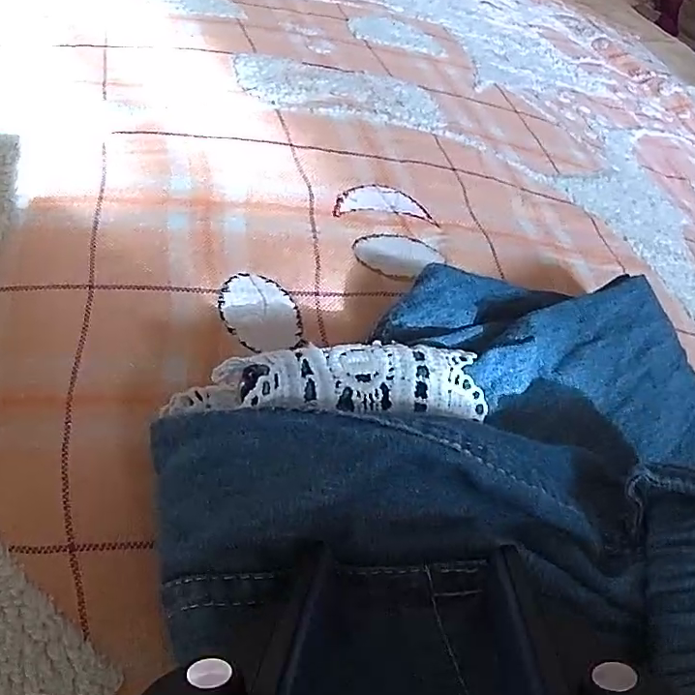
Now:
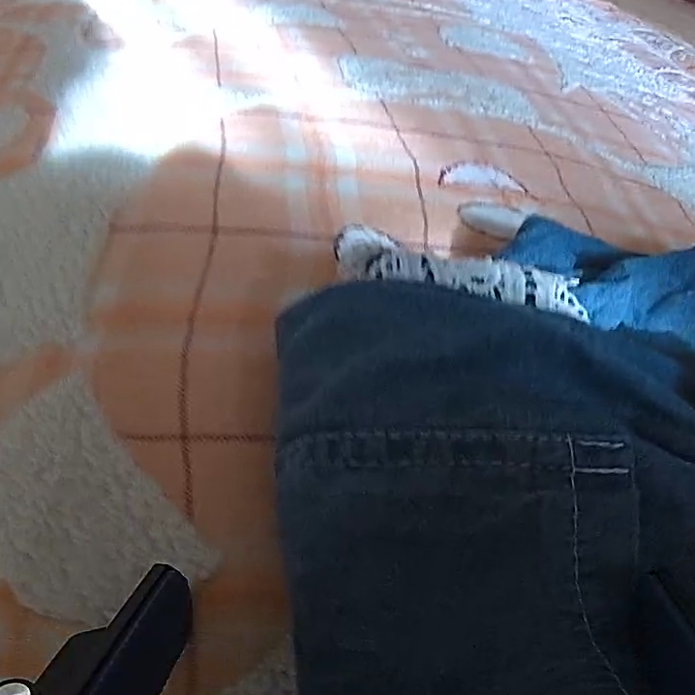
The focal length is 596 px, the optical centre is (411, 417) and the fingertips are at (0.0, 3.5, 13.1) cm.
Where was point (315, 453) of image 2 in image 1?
[198, 594]
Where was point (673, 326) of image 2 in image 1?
[580, 382]
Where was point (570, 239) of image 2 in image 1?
[472, 288]
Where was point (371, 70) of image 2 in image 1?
[269, 72]
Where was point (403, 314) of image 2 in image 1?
[279, 449]
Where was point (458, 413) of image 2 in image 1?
[334, 551]
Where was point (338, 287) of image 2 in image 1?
[211, 414]
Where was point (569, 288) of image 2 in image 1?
[465, 368]
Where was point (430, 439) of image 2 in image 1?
[310, 584]
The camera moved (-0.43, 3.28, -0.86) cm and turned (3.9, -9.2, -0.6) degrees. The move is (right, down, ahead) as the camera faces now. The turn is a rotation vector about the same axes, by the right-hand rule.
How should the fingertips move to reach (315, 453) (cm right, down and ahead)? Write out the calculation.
Same point in image 1: (198, 594)
Lens distortion: large, but it mostly cancels out here
Corrected for the turn = (198, 594) rotated by (-3.9, 9.2, 0.6) degrees = (296, 629)
Disparity in y = 629 - 453 = 176 px
Pixels from centre = 629 - 417 = 212 px
Depth = (focal length × move down - pixels from centre × move ahead) / disparity = (596 × 3.28 - 212 × (-0.86)) / 176 = (1954.88 - (-182.32)) / 176 = 2137.2 / 176 = 12.1 cm
Right of the camera = (x - centre x) × depth / focal length = (315 - 411) × 12.1 / 596 = -1.9 cm
Down from the camera = (y - centre y) × depth / focal length = (453 - 417) × 12.1 / 596 = 0.7 cm
From the fingertips = (right, down, depth) - fingertips = (-1.9, 0.7, 12.1) - (0.0, 3.5, 13.1) = (-1.9, -2.8, -1.0) cm
Between the fingers? no
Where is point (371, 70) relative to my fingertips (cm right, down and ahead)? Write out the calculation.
Same point in image 1: (269, 72)
Lens distortion: large, but it mostly cancels out here
Corrected for the turn = (269, 72) rotated by (-3.9, 9.2, 0.6) degrees = (374, 131)
Disparity in y = 131 - 70 = 61 px
Pixels from centre = 131 - 417 = -286 px
Depth = (focal length × move down - pixels from centre × move ahead) / disparity = (596 × 3.28 - (-286) × (-0.86)) / 61 = (1954.88 - 245.96) / 61 = 1708.92 / 61 = 28.0 cm
Right of the camera ≈ -2.1 cm
Down from the camera ≈ -18.6 cm
From the fingertips = (right, down, depth) - fingertips = (-2.1, -18.6, 28.0) - (0.0, 3.5, 13.1) = (-2.1, -22.1, 14.9) cm
Between the fingers? no
